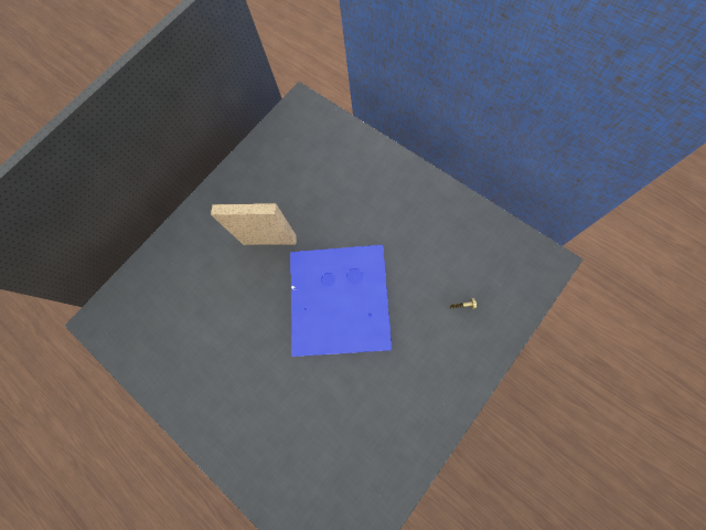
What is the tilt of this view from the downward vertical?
17°
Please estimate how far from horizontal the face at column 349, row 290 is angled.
0°
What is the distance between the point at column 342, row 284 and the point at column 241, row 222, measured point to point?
0.212 m
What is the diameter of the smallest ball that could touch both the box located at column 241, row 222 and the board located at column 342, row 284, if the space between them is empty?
0.018 m
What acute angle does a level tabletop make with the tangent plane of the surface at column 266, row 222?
90°
